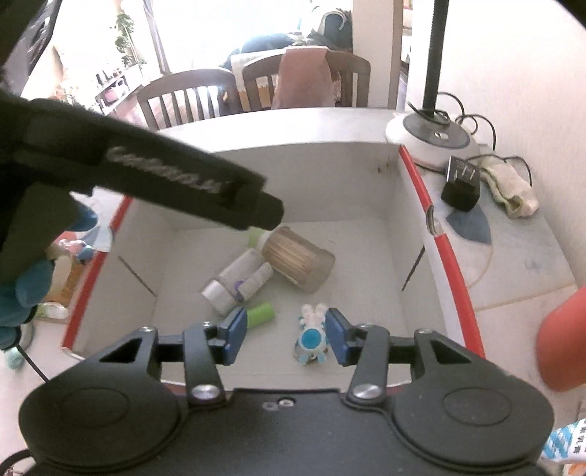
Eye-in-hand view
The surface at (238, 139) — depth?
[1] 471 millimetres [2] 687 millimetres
[1] 471 millimetres
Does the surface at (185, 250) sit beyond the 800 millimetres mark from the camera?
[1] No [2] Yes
[1] No
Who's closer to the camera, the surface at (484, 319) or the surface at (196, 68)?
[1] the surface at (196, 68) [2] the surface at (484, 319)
[2] the surface at (484, 319)
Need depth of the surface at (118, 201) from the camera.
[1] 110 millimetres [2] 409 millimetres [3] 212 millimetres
[2] 409 millimetres
